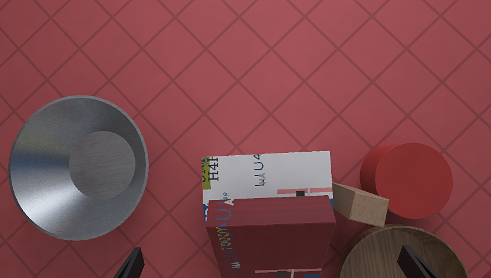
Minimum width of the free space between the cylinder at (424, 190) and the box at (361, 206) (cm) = 0.8
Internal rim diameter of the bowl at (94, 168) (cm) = 11.8
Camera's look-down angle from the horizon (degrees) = 86
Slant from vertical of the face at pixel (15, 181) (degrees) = 35
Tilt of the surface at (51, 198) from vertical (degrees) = 36
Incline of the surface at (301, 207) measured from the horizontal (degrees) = 45
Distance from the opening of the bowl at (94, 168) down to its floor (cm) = 3.5
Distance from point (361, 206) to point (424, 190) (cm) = 7.6
